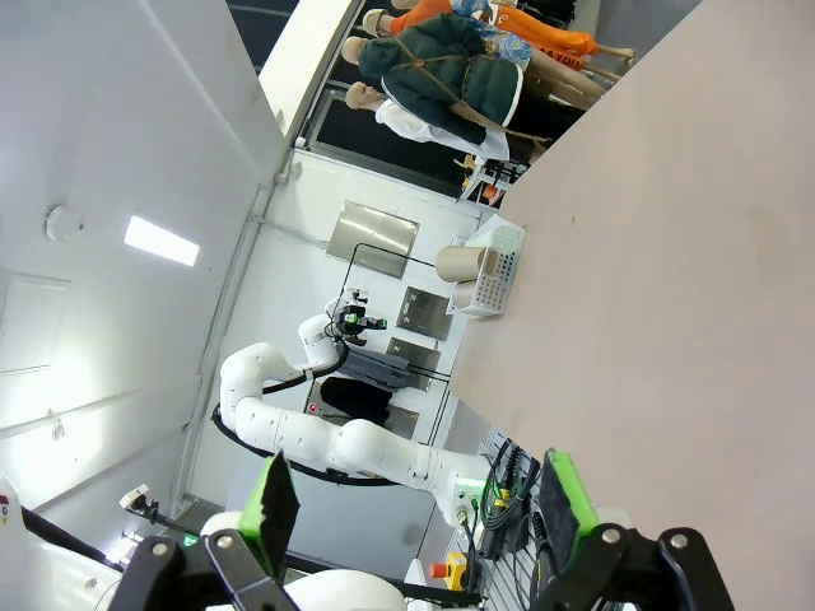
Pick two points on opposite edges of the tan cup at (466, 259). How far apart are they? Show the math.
Actual span: about 7.2 cm
Opposite edges: (466, 247), (466, 280)
Span in the image = 280 - 247 = 33 px
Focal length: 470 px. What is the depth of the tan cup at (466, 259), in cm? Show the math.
Depth = focal length * actual span / span in the image = 470 * 7.2 / 33 = 102.5 cm
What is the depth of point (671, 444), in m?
0.325
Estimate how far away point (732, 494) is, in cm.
24.0
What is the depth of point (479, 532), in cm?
93.5
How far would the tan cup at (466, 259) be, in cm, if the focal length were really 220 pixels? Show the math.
Depth = focal length * actual span / span in the image = 220 * 7.2 / 33 = 48.0 cm
